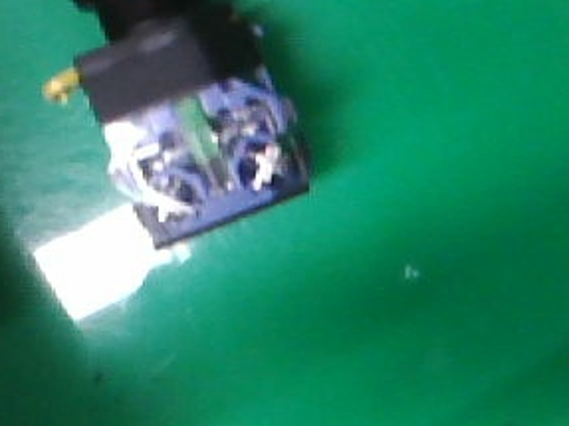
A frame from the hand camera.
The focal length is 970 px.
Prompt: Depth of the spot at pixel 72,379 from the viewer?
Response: around 21.7 cm

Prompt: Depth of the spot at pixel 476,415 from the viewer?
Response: around 21.8 cm

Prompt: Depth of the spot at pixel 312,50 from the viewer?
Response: around 21.6 cm

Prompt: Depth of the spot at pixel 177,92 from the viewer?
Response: around 18.4 cm

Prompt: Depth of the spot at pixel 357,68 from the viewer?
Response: around 21.6 cm

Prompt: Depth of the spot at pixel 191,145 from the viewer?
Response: around 18.6 cm

